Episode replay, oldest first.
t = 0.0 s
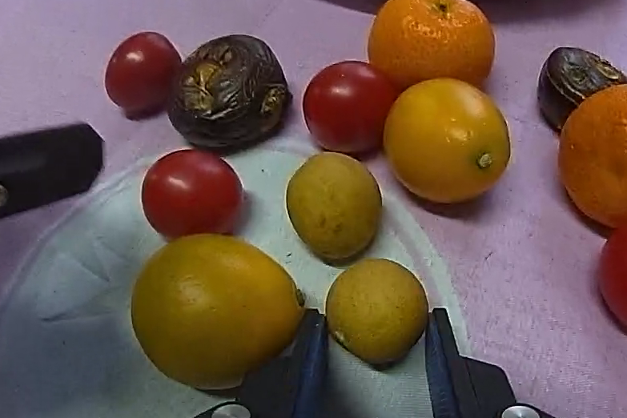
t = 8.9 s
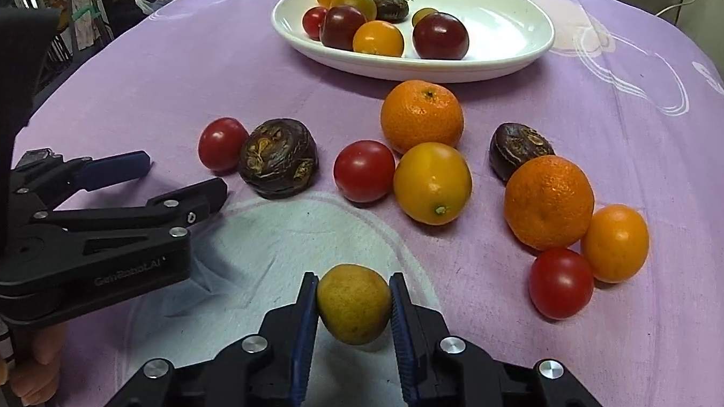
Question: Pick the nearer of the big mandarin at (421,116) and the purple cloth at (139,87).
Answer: In the depth comparison of the big mandarin at (421,116) and the purple cloth at (139,87), the closer one is the big mandarin.

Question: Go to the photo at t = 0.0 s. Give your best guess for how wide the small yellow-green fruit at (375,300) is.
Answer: A grasp on the small yellow-green fruit at (375,300) requires a jaw opening of about 2.5 cm.

